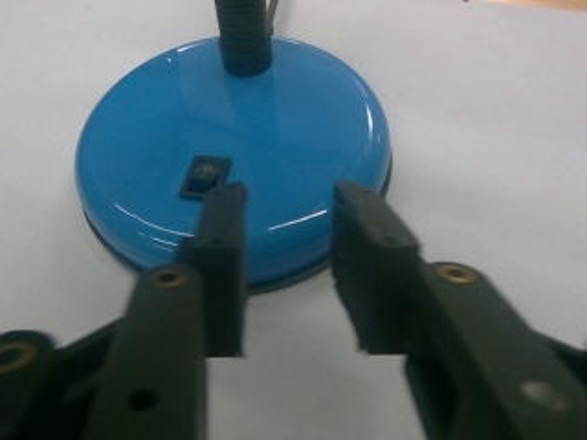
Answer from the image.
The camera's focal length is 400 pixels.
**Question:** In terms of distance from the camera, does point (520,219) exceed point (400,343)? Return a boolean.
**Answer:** True

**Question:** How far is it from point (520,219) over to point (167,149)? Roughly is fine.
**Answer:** ~0.15 m.

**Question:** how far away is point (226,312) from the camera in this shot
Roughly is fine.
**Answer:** ~0.08 m.

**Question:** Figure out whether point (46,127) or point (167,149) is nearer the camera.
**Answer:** Point (167,149).

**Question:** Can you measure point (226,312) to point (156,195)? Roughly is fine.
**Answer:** ~0.09 m.

